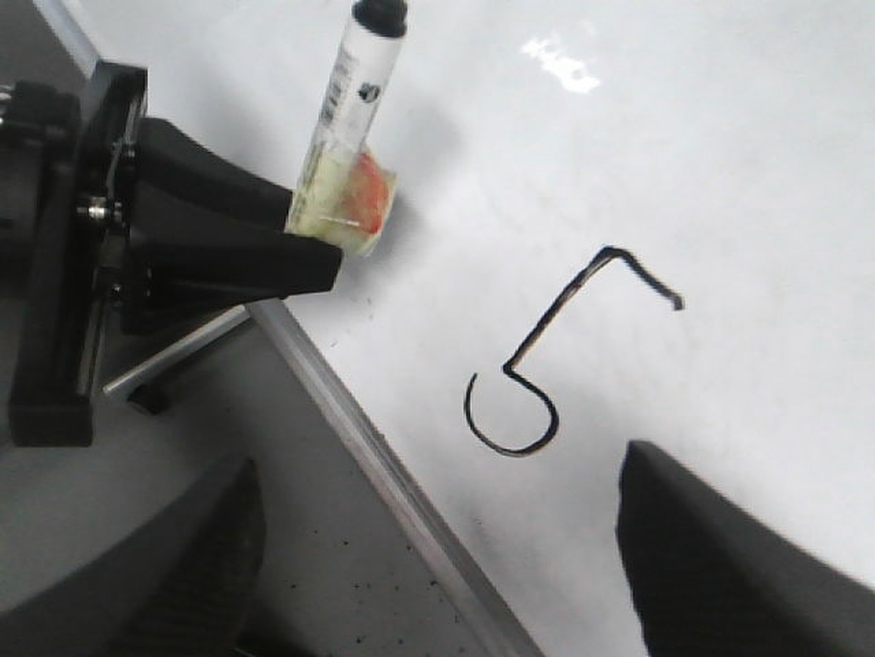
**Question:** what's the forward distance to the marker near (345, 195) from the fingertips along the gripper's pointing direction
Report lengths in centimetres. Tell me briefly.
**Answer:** Around 13.5 cm forward.

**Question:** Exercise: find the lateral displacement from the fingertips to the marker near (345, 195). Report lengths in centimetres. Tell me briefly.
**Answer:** Roughly 3.3 cm left.

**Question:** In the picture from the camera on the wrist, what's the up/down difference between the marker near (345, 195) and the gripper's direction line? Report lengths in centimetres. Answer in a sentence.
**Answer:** That's 2.8 cm up, gripper frame.

